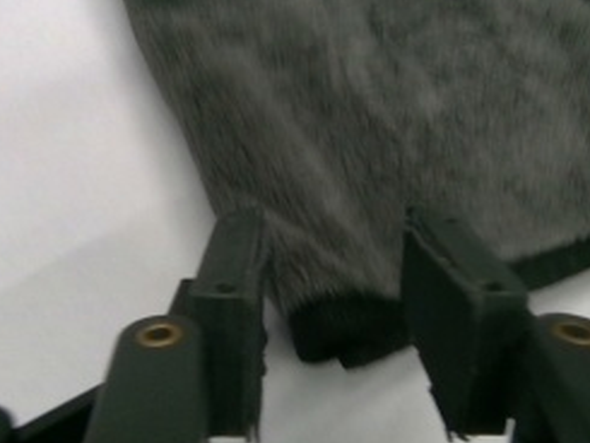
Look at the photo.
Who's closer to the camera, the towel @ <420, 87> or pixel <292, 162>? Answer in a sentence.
Pixel <292, 162> is the nearer one.
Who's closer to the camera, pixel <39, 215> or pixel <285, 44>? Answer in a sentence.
Pixel <39, 215> is the nearer one.
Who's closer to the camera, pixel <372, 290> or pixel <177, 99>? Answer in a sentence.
Pixel <372, 290> is the nearer one.
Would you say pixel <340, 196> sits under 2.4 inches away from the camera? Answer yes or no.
No
